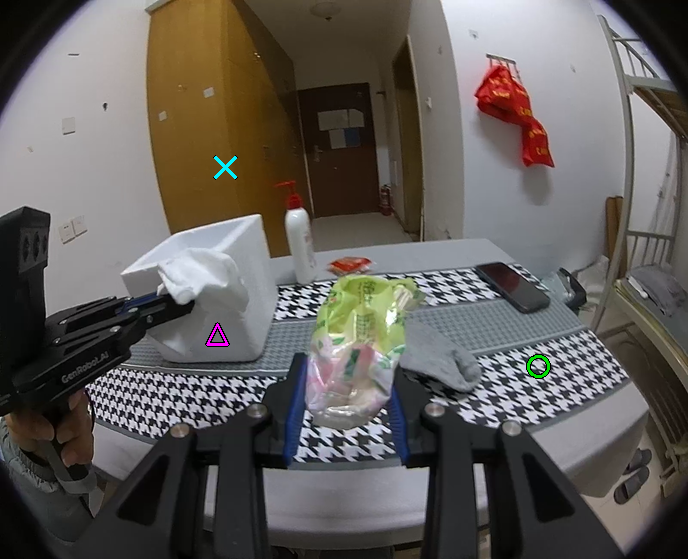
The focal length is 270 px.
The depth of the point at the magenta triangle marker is 31.1 centimeters.
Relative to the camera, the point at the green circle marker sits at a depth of 25.9 centimeters.
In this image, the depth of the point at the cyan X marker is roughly 129.0 centimeters.
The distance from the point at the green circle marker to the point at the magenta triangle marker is 41.5 centimeters.
